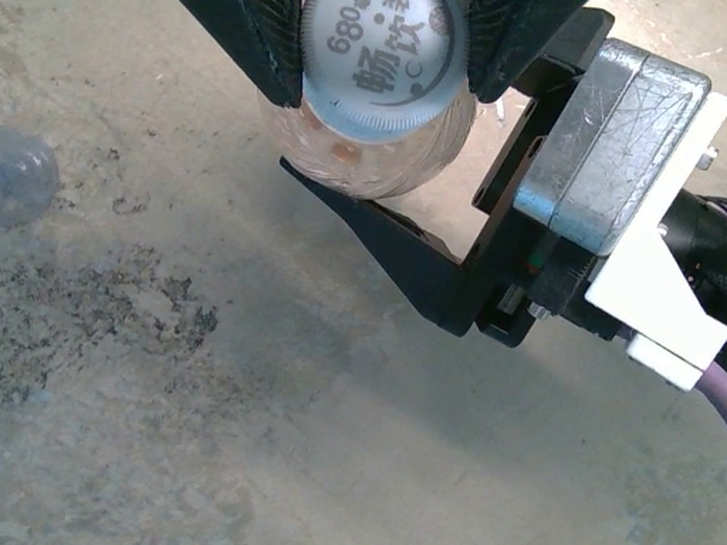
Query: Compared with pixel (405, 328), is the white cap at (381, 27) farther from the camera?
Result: no
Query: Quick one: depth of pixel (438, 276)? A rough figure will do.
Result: 18 centimeters
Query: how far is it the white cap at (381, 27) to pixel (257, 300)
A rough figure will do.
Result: 29 centimeters
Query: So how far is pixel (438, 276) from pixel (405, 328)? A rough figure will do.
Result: 20 centimeters
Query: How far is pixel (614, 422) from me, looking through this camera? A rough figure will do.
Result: 41 centimeters
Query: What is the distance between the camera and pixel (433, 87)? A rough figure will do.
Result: 10 centimeters
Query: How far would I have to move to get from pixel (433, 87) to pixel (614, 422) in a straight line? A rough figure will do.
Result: 38 centimeters
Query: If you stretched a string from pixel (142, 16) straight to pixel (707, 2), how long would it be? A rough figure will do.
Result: 35 centimeters
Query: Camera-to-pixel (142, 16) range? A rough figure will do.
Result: 33 centimeters
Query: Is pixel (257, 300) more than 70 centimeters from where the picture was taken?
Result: no
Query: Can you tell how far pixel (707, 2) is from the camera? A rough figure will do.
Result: 34 centimeters
